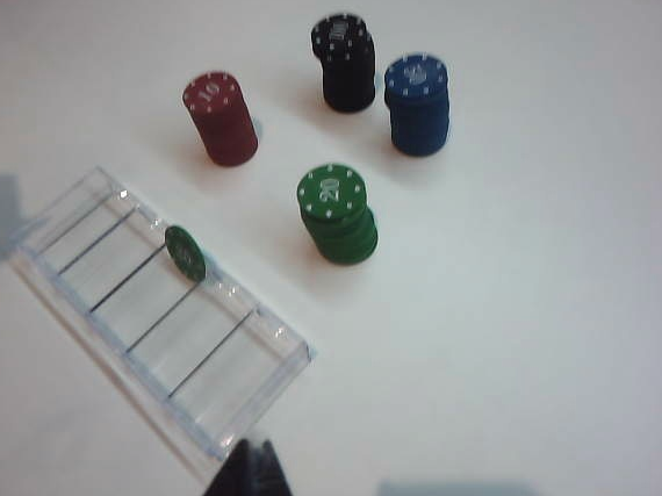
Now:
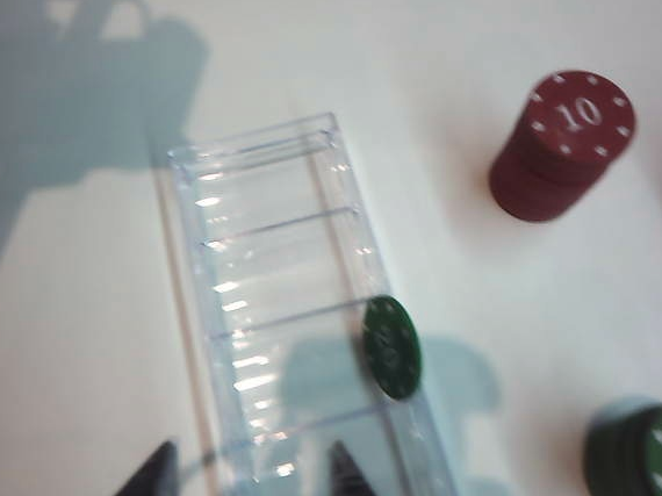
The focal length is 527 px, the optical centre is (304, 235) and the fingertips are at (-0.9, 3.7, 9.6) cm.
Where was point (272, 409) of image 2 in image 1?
[136, 327]
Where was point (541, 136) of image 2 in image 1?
[197, 110]
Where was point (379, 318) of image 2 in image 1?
[172, 243]
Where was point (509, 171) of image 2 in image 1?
[207, 141]
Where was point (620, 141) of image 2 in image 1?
[233, 91]
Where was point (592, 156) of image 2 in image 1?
[223, 104]
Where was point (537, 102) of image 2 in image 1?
[187, 98]
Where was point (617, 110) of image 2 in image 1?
[226, 81]
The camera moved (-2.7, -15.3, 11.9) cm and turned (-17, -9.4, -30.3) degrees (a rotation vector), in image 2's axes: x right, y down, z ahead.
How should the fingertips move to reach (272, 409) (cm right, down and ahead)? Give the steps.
Same point in image 1: (136, 327)
Lens distortion: small
Without the rotation = (136, 327) rotated by (17, 9.4, 30.3) degrees = (240, 103)
Parallax in y = 103 - 409 = -306 px
Pixels from centre = 103 - 235 = -132 px
Depth = (focal length · move down - pixels from centre · move ahead) / parallax = (527 · (-15.3) - (-132) · 11.9) / (-306) = (-8063.1 - (-1570.8)) / (-306) = -6492.3 / (-306) = 21.2 cm
Right of the camera = (x - centre x) · depth / focal length = (272 - 304) · 21.2 / 527 = -1.3 cm
Down from the camera = (y - centre y) · depth / focal length = (409 - 235) · 21.2 / 527 = 7.0 cm
Offset = (right, down, depth) - fingertips = (-1.3, 7.0, 21.2) - (-0.9, 3.7, 9.6) = (-0.4, 3.3, 11.6) cm
Would closing now pinch that exact spot? no
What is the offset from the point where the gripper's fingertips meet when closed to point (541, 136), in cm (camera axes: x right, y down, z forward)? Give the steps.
Same point in image 1: (197, 110)
Lens distortion: small
Without the rotation = (197, 110) rotated by (17, 9.4, 30.3) degrees = (404, -84)
Parallax in y = -84 - 136 = -220 px
Pixels from centre = -84 - 235 = -319 px
Depth = (focal length · move down - pixels from centre · move ahead) / parallax = (527 · (-15.3) - (-319) · 11.9) / (-220) = (-8063.1 - (-3796.1)) / (-220) = -4267 / (-220) = 19.4 cm
Right of the camera = (x - centre x) · depth / focal length = (541 - 304) · 19.4 / 527 = 8.7 cm
Down from the camera = (y - centre y) · depth / focal length = (136 - 235) · 19.4 / 527 = -3.6 cm
Offset = (right, down, depth) - fingertips = (8.7, -3.6, 19.4) - (-0.9, 3.7, 9.6) = (9.6, -7.3, 9.8) cm
Would closing now pinch that exact spot? no
